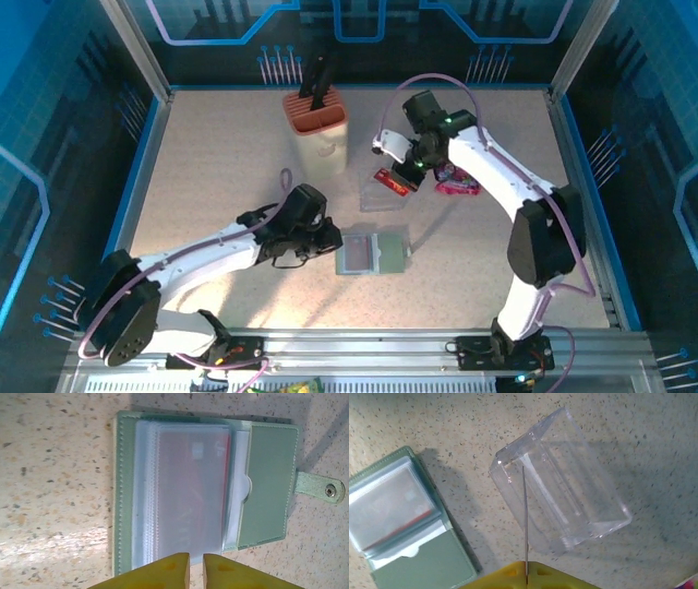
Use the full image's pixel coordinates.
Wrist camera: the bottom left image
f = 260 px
How far does the arm still need to advance before the fingertips are even with the snap strap at [322, 488]? Approximately 4.9 inches.
How far is it, along the gripper's heading, from the fingertips to the sleeved credit card at [195, 486]? About 3.1 inches, forward only.
From the wrist camera, does the snap strap at [322, 488] show up left or right of the gripper? Going by the photo, right.
